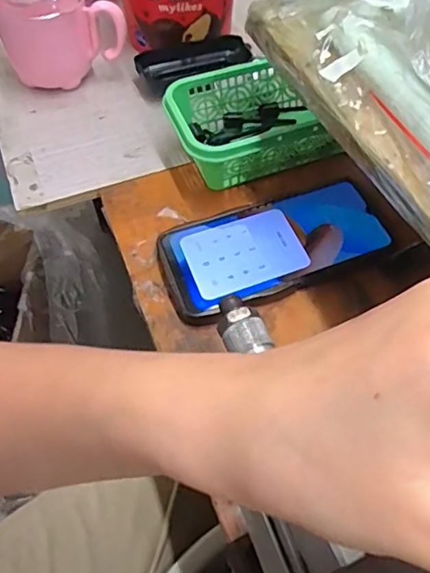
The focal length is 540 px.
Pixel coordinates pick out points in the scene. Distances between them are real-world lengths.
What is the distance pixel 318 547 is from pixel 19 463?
0.415 ft

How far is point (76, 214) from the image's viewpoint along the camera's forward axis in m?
1.323

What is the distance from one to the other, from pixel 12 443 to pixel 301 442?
13.9 centimetres

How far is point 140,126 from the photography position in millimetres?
480

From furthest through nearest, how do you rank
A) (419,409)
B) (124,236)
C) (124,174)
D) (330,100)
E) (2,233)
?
(2,233) → (124,174) → (124,236) → (330,100) → (419,409)

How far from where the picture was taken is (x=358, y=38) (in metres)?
0.292

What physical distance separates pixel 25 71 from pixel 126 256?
22.7cm

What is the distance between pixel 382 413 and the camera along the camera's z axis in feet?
0.408

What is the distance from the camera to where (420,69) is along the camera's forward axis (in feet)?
0.809

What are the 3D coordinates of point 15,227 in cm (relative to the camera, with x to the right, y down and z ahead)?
(-27.7, -8.5, 76.7)

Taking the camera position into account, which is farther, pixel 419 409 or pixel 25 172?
pixel 25 172

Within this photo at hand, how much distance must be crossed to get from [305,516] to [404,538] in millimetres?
24

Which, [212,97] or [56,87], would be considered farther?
[56,87]

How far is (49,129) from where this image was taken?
486 millimetres

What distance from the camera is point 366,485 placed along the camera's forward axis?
0.128 meters

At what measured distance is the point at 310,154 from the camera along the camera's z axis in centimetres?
43.4

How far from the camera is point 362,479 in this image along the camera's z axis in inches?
5.06

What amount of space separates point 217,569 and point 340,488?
38.0 centimetres

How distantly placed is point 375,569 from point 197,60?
463mm

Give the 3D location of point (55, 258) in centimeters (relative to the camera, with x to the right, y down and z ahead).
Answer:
(-20.5, -3.9, 71.4)

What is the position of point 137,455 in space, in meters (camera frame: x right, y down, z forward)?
(-0.023, 0.051, 0.176)

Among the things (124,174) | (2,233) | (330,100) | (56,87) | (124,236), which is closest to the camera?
(330,100)

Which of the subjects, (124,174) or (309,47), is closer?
(309,47)
